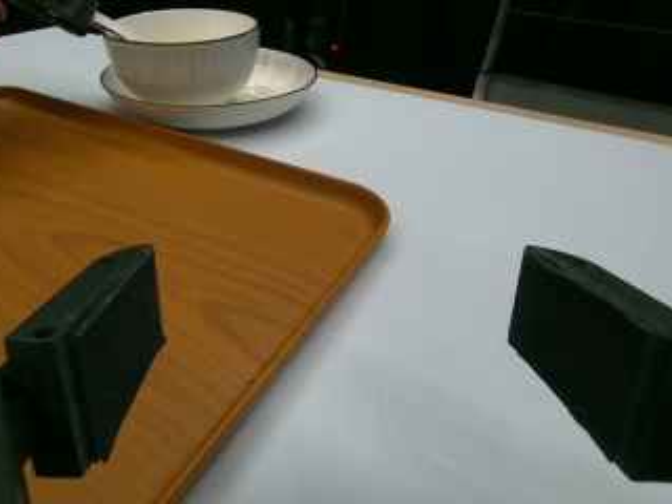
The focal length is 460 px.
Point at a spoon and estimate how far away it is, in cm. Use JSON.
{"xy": [106, 26], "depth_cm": 33.3}
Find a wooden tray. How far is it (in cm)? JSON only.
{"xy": [13, 183], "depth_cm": 28.0}
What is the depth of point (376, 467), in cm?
14.9
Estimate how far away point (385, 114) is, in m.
0.392
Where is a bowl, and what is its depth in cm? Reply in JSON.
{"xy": [185, 64], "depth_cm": 31.0}
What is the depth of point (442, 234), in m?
0.254
